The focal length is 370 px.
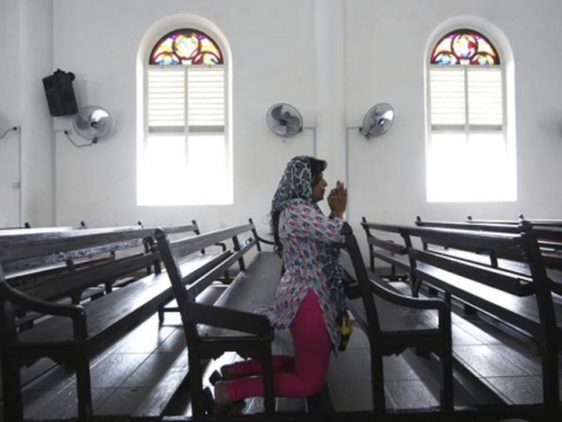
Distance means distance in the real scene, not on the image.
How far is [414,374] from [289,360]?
33.6 inches

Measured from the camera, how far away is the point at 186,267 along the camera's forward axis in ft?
10.6

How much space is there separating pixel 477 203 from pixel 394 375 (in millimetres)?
5019

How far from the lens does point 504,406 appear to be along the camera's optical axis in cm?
166

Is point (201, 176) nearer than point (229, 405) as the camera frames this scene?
No

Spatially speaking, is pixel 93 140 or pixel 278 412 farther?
pixel 93 140

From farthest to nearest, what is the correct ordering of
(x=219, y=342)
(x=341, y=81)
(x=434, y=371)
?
1. (x=341, y=81)
2. (x=434, y=371)
3. (x=219, y=342)

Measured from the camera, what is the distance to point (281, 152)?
628 centimetres

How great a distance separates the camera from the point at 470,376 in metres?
2.08

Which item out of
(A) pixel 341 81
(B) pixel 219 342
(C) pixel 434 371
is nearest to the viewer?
(B) pixel 219 342

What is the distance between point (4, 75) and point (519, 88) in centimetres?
885

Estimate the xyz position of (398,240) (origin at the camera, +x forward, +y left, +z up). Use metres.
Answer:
(5.96, -1.93, -0.48)

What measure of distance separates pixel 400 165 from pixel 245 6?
3746mm

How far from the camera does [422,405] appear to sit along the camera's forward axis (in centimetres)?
181

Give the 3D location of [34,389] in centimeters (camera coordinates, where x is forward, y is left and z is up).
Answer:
(218, 135, -98)

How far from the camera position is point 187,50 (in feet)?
22.1

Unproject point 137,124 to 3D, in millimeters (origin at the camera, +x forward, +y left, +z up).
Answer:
(6443, 2385, 1446)

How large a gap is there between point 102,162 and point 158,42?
91.1 inches

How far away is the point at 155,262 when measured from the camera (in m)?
3.10

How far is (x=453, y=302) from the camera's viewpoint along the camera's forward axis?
364cm

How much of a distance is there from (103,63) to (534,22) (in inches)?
295

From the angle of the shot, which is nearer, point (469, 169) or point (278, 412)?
point (278, 412)

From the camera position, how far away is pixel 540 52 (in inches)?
246
